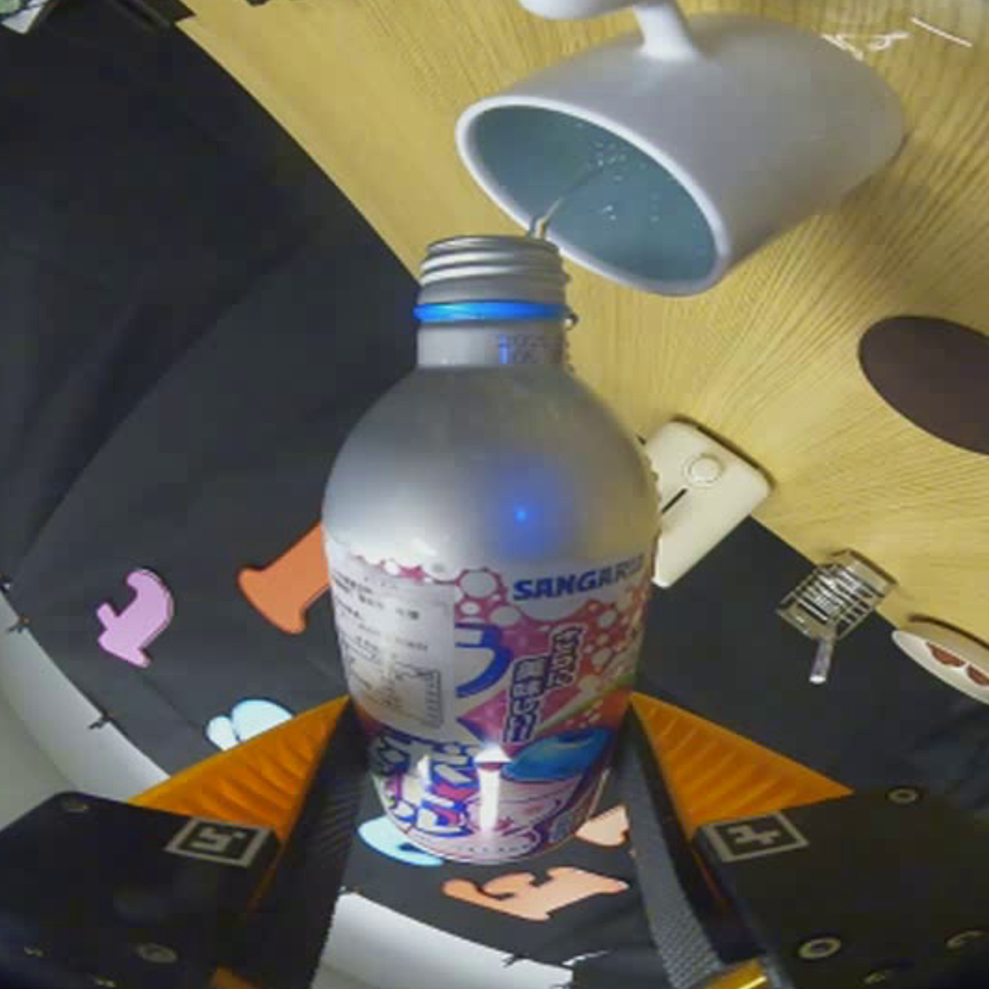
From where the picture was taken, the bottle is about 9.1 cm away.
Side to side, the width of the bottle is about 5.7 cm.
